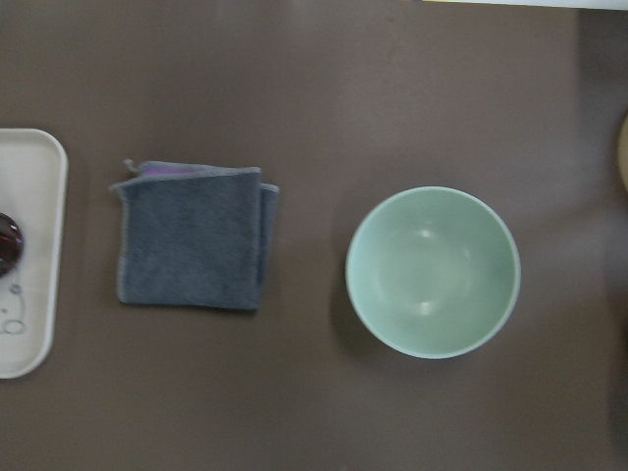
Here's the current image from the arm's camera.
How far is the spot at pixel x=572, y=448 from me, looking through this camera? In centimetres, please. Use a full sentence.
The image puts the spot at pixel x=572, y=448 at a depth of 39.1 centimetres.
The spot at pixel x=200, y=430 — depth? In centimetres, please. Use a full sentence.
In camera coordinates, the spot at pixel x=200, y=430 has a depth of 39.0 centimetres.
20 centimetres — is the spot at pixel x=330, y=342 closer than that to the camera?
No
Given 80 centimetres, is the spot at pixel x=506, y=446 nearer the camera than that?
Yes
